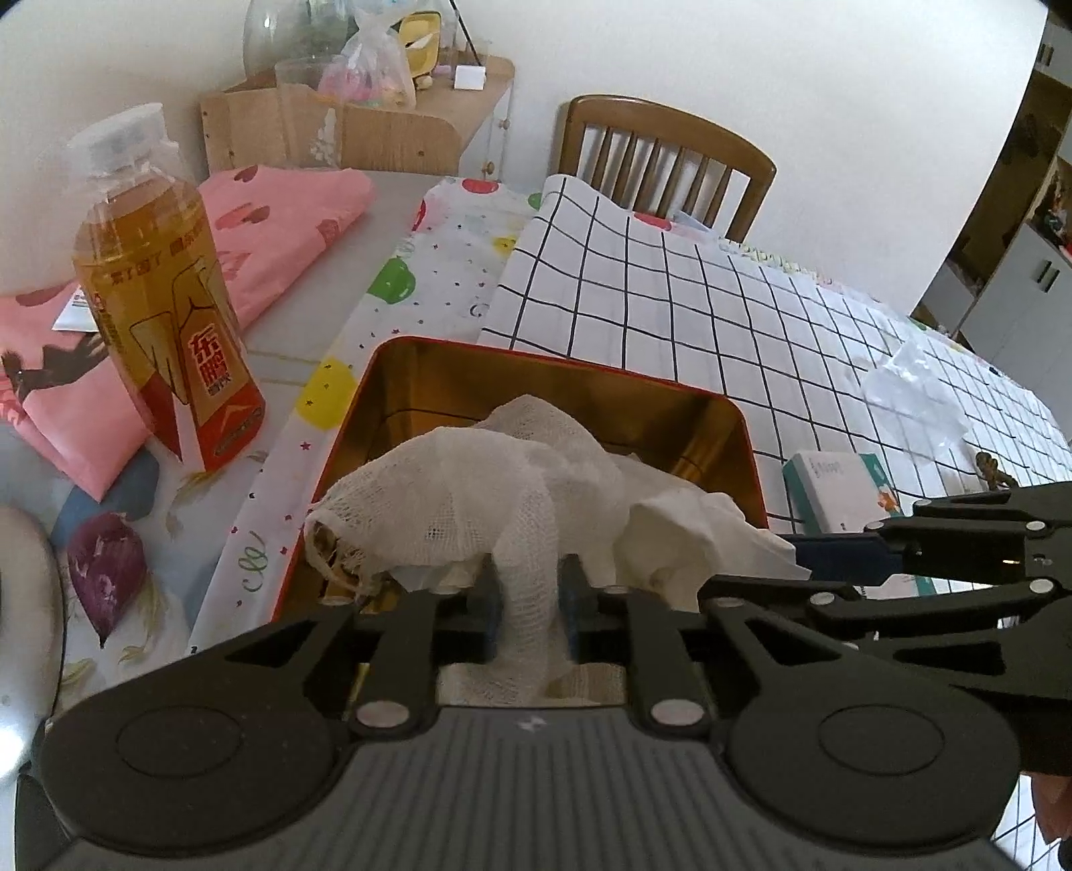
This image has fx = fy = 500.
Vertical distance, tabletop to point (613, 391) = 0.050 m.
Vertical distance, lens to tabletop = 0.223 m.
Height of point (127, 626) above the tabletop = 0.000 m.
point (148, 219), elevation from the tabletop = 0.144 m.
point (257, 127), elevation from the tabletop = 0.052 m.
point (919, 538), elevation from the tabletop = 0.115 m.
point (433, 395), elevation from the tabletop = 0.031 m.
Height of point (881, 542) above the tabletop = 0.102 m.
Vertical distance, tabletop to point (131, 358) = 0.088 m.
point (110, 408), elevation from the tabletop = 0.017 m.
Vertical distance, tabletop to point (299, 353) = 0.000 m.
